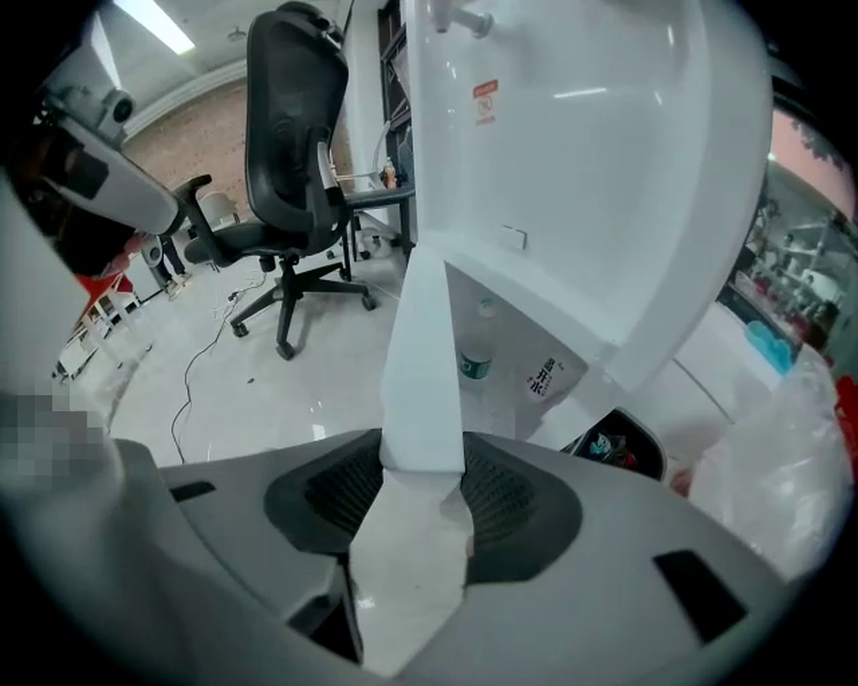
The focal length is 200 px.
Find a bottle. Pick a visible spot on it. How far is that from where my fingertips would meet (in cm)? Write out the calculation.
Where the fingertips would meet: pixel (412, 433), depth ≈ 10.7 cm
Bottle: pixel (477, 339), depth ≈ 36.9 cm
Forward = object depth − fingertip depth = 36.9 − 10.7 = 26.2 cm
Right of the fingertips ≈ 10.6 cm
Down from the fingertips ≈ -5.1 cm
Total distance = √(forward² + right² + down²) = √(26.2² + 10.6² + (-5.1)²) = 28.7 cm
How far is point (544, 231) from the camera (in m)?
0.133
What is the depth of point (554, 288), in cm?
13.0
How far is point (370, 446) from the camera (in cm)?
8.1
